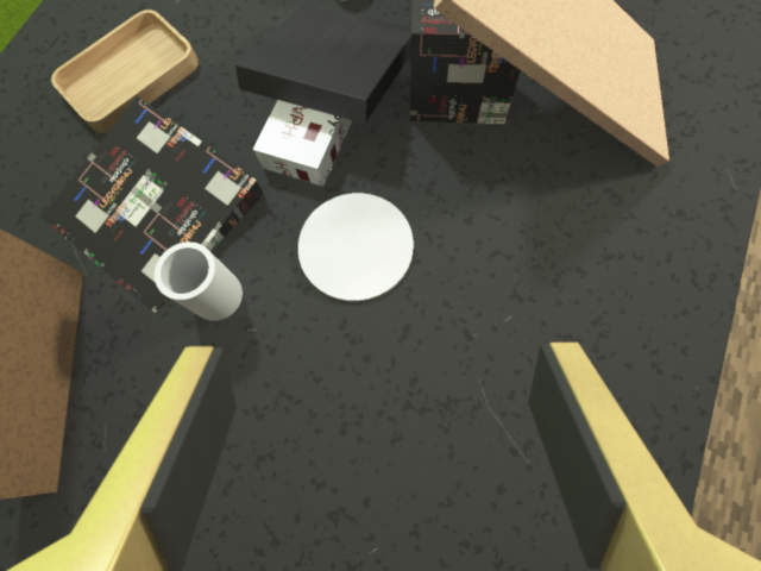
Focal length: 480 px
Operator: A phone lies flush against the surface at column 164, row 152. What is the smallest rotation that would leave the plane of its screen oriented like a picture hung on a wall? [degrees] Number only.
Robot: 80
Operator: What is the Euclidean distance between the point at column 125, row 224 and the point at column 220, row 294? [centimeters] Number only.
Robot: 12
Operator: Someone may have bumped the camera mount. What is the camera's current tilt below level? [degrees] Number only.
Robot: 72
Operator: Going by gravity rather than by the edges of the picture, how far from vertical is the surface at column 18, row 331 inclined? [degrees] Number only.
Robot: 0
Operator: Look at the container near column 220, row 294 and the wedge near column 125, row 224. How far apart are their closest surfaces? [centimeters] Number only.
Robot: 1
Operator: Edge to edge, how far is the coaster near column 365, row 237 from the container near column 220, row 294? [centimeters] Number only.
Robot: 5
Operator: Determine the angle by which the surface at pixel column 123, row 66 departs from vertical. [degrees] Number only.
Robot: 90
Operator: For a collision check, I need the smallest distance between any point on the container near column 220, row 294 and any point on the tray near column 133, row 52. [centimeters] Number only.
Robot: 16
